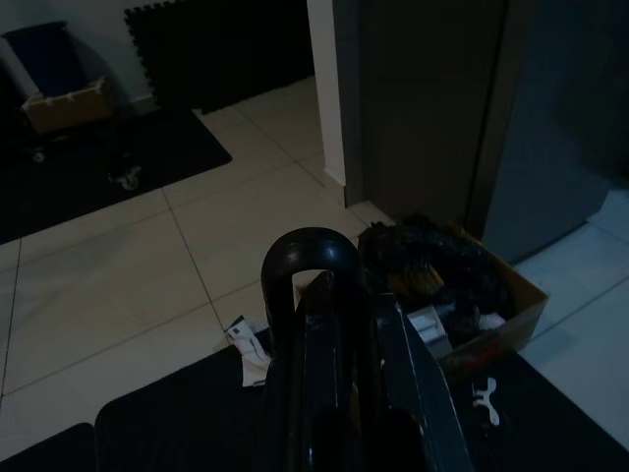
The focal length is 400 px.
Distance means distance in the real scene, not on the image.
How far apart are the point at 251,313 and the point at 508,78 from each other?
784mm

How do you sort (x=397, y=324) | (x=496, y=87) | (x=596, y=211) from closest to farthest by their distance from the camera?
(x=397, y=324), (x=496, y=87), (x=596, y=211)

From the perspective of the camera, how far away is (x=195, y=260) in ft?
4.07

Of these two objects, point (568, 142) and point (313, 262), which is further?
point (568, 142)

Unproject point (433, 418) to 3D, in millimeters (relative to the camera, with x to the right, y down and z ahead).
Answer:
(19, 30, 64)

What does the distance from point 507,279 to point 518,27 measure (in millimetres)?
479

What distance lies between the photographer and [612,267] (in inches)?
40.69

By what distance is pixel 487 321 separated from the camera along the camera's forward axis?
82.3cm

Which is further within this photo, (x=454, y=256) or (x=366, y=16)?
(x=366, y=16)

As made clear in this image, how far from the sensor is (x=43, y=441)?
79.5 cm

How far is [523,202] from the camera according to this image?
90.8cm

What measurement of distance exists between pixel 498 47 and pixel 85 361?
1.14 meters

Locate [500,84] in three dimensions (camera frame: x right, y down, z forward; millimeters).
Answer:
(343, -280, 742)

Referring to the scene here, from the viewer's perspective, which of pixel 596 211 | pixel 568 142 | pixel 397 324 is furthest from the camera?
pixel 596 211

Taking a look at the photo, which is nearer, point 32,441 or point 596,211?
point 32,441

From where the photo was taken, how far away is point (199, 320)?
1039 mm

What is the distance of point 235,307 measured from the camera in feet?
3.48

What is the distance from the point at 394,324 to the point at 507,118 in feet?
2.65

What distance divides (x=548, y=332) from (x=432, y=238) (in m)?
0.37

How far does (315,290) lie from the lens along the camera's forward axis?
0.284 feet

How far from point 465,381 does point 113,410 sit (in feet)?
2.38

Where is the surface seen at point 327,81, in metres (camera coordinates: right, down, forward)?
(0.031, -0.459, 1.202)

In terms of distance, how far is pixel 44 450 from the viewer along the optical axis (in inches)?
30.62
